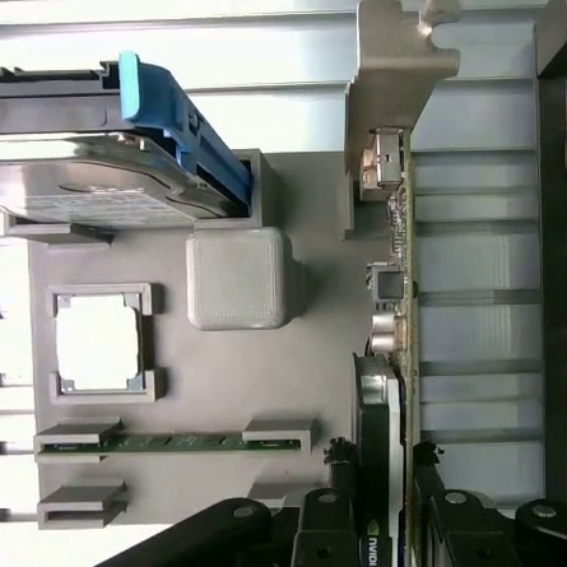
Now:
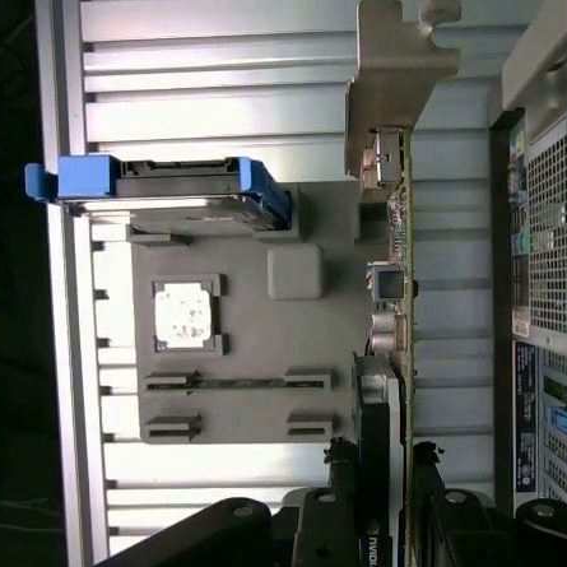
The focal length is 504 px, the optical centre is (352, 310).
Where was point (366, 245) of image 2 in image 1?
[361, 241]
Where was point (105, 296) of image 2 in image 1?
out of view
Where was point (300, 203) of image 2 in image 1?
[264, 179]
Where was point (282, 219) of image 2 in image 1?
[236, 201]
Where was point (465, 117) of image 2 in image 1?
[500, 65]
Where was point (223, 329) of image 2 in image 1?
[159, 361]
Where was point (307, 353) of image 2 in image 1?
[278, 396]
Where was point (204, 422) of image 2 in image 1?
[131, 494]
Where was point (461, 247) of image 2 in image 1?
[491, 246]
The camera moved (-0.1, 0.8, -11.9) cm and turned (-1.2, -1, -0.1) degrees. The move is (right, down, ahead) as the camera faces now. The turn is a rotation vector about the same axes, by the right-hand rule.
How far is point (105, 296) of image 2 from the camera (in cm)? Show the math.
In image 1: out of view, so can't triangulate
Depth by eye ≈ 41.9 cm
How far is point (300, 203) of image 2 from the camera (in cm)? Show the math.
In image 1: (264, 179)
Lens distortion: small
Without the rotation = (264, 179) rotated by (1.2, 1, 0.1) degrees = (273, 168)
Shift in y = 168 - 203 = -35 px
Pixels from centre = 168 - 310 = -142 px
Depth = (focal length × move down - pixels from centre × move ahead) / shift = (504 × 0.8 - (-142) × (-11.9)) / (-35) = (403.2 - 1689.8) / (-35) = -1286.6 / (-35) = 36.8 cm
